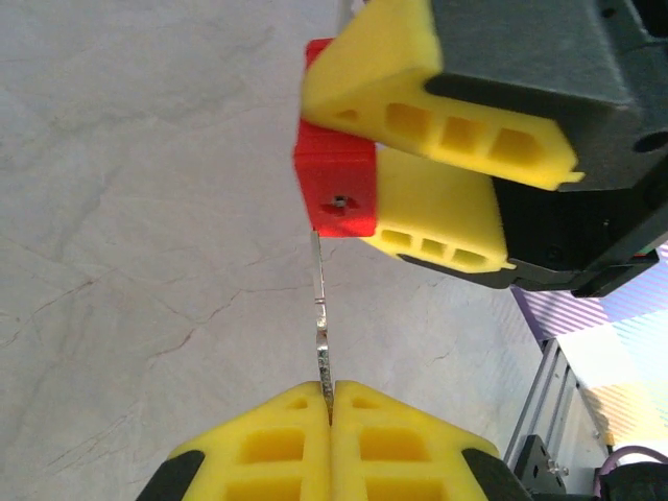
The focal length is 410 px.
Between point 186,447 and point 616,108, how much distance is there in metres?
0.09

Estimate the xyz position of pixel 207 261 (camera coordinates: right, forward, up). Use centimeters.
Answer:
(-7.0, 23.8, -0.6)

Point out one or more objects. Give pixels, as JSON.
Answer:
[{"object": "thin metal key", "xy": [325, 343]}]

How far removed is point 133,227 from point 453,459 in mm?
200

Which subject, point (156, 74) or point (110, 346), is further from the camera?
point (156, 74)

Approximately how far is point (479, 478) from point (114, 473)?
16.8 centimetres

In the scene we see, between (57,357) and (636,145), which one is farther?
(57,357)

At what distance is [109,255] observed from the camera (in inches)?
7.88

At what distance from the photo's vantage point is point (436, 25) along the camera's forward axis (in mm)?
80

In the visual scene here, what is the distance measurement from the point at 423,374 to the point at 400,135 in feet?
0.94

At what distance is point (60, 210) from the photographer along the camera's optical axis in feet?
0.63

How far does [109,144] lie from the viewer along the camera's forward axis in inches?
8.73

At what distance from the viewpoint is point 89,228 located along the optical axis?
0.20 meters

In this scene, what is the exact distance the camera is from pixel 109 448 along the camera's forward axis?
17.1 cm

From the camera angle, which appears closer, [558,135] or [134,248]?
[558,135]

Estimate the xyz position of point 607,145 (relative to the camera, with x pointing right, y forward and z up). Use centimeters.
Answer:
(5.2, 7.6, 2.0)

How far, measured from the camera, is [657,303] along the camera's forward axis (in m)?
0.52

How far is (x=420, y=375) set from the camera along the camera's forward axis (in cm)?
34.0
